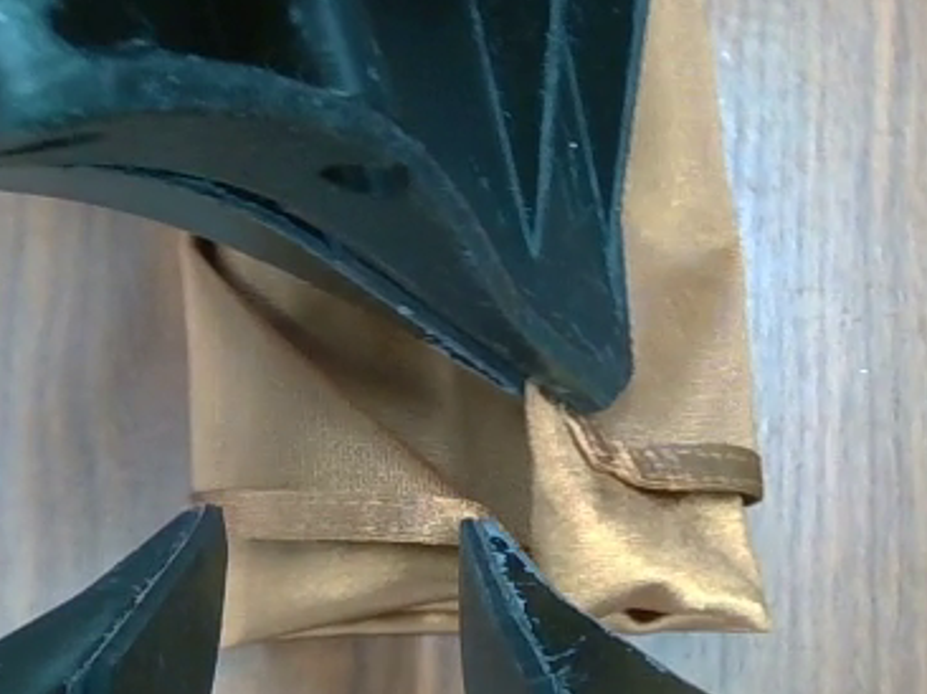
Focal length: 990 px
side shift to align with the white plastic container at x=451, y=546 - no white plastic container in this image
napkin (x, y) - x=695, y=269
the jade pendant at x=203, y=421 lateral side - jade pendant not visible
